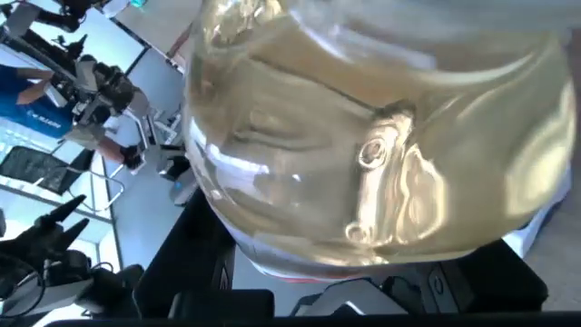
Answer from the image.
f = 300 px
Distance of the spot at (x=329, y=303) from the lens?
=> About 91.1 cm.
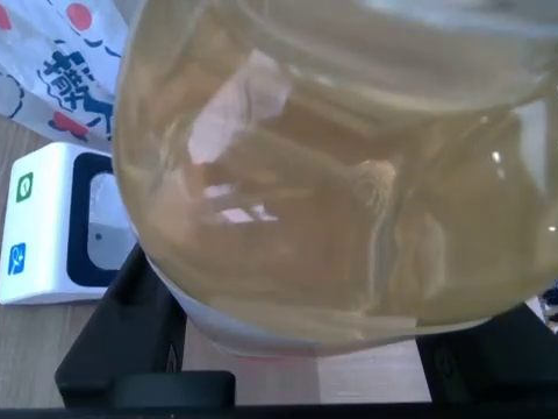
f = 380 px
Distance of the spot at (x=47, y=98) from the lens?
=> About 24.3 cm.
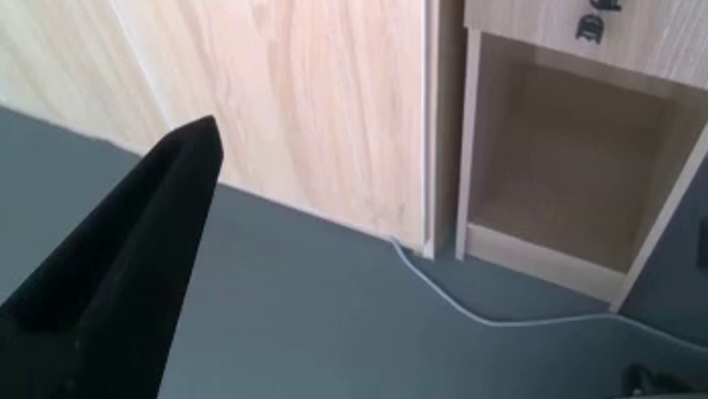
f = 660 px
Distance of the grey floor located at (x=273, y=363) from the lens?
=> About 107.3 cm.
